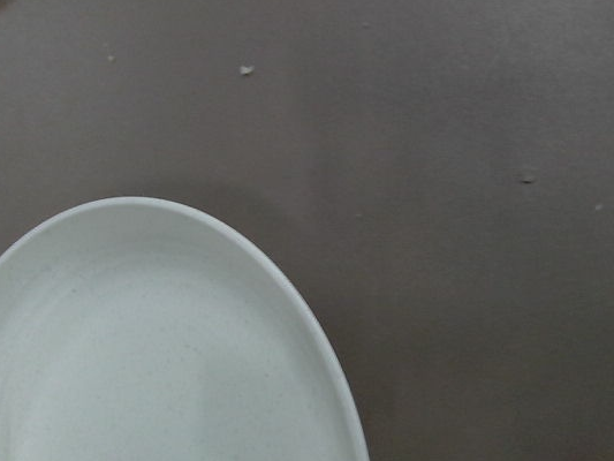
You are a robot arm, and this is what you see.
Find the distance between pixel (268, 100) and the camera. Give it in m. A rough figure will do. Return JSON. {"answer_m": 0.23}
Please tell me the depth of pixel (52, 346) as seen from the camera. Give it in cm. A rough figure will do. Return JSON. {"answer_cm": 22}
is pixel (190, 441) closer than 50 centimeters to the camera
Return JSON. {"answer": true}
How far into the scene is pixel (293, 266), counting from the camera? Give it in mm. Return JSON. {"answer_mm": 212}
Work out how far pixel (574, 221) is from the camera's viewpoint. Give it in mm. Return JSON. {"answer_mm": 180}
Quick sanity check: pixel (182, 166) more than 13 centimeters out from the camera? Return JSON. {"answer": true}
